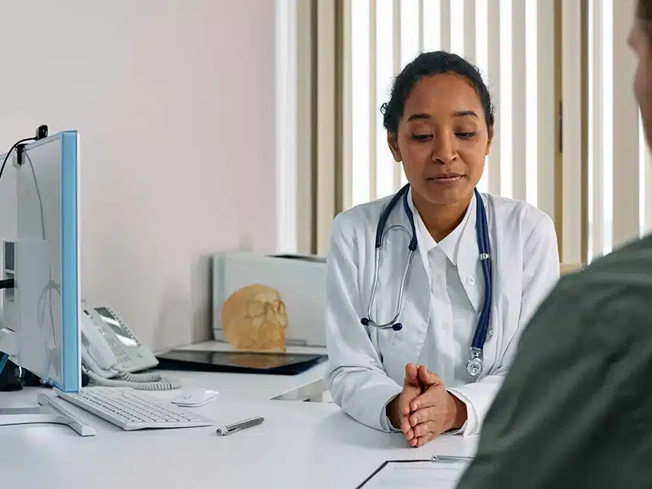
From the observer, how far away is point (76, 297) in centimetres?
138

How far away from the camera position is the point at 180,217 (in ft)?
8.72

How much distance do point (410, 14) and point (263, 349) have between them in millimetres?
1553

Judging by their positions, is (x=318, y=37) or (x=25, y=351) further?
(x=318, y=37)

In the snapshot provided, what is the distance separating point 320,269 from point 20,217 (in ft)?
4.20

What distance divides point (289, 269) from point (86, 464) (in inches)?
59.9

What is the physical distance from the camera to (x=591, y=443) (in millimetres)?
458

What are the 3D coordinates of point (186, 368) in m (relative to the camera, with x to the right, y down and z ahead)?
(-0.37, 0.33, 2.27)

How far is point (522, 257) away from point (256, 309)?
1.06m

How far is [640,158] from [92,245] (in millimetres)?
2013

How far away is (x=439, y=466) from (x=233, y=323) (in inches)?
56.6

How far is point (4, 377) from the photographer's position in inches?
73.7

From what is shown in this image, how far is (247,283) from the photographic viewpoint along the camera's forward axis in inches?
110

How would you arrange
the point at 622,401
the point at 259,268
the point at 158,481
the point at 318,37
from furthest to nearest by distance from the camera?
the point at 318,37
the point at 259,268
the point at 158,481
the point at 622,401

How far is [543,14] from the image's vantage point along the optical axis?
3.21 metres

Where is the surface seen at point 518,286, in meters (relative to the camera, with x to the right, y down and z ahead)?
(0.39, 0.08, 1.71)

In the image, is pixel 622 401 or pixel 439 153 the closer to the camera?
pixel 622 401

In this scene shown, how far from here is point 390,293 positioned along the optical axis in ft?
5.61

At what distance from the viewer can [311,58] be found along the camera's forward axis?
3.48 metres

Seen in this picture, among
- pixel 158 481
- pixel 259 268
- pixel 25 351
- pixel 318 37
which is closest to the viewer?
pixel 158 481

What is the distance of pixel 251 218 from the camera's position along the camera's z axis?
319cm

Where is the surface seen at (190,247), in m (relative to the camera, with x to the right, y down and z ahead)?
(-0.44, 0.01, 2.74)
